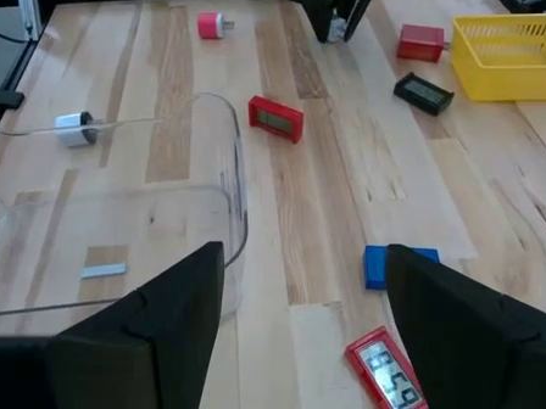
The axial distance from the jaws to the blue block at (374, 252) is 8.1 inches.
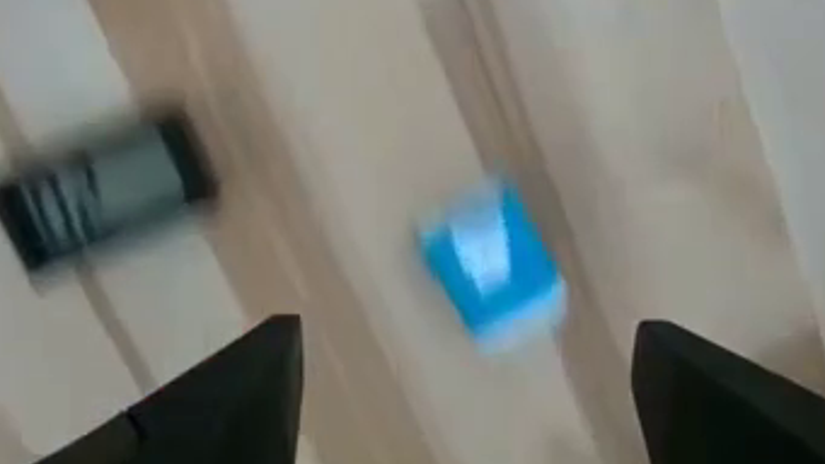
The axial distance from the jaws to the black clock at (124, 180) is 5.1 inches.
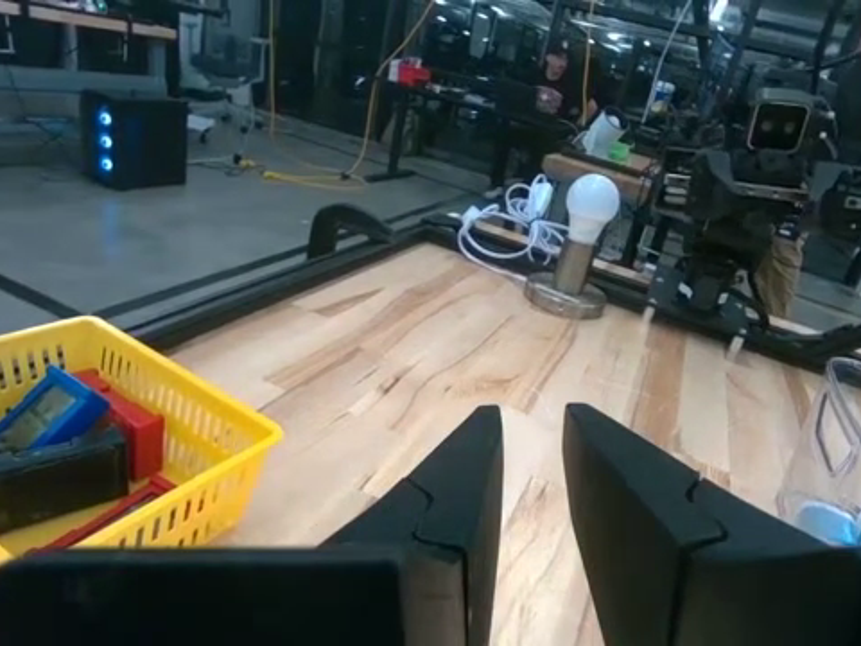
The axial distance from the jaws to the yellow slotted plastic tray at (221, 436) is 6.2 inches.
